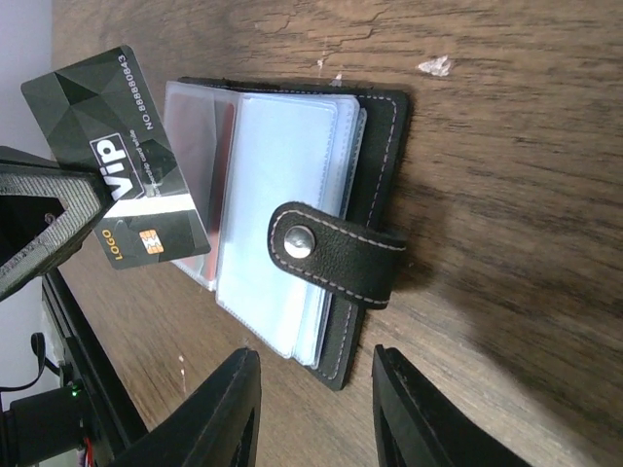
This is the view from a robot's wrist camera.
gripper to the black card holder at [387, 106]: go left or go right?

right

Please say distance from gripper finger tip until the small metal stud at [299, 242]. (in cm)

3.6 cm

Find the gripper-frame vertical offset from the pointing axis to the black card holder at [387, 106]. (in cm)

up: 5.8 cm

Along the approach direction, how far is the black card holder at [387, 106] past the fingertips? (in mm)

49 mm

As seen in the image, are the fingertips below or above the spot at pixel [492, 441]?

above

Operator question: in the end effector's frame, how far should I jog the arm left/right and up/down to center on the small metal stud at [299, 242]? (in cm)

left: 0.5 cm; up: 2.2 cm

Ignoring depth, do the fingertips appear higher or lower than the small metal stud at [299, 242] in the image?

lower

